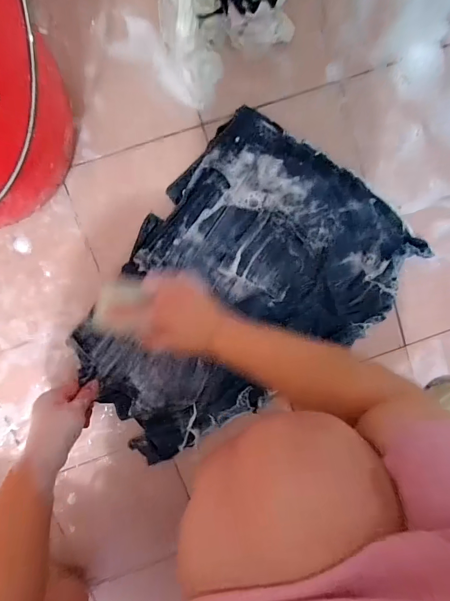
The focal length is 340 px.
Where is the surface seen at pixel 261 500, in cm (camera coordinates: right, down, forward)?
(2.3, 12.4, 21.0)

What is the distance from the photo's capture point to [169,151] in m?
0.47

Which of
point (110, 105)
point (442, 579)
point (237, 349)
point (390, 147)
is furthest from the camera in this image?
point (390, 147)

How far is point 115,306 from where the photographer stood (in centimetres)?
46.3

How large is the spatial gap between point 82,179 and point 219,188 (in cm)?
18.6

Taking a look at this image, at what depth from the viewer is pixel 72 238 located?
469mm

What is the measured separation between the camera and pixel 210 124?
1.518ft

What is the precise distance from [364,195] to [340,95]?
142 millimetres

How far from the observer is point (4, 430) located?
0.49m

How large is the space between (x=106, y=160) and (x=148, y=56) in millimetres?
143

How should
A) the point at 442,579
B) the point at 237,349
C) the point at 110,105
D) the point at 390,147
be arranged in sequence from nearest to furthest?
the point at 442,579
the point at 237,349
the point at 110,105
the point at 390,147

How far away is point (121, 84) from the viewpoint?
444 mm

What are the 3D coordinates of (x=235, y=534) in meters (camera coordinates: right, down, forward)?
(0.007, 0.146, 0.211)

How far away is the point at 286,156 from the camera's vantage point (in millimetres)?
460

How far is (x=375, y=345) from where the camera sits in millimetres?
527

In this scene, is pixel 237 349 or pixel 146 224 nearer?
pixel 237 349

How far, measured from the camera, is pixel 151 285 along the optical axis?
17.17 inches

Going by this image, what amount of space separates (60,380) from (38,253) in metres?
0.18

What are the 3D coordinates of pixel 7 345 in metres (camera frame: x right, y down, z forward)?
(-0.307, 0.063, 0.476)

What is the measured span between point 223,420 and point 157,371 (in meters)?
0.13

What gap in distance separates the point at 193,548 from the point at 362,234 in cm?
43.2

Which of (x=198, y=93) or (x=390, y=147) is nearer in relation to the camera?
(x=198, y=93)
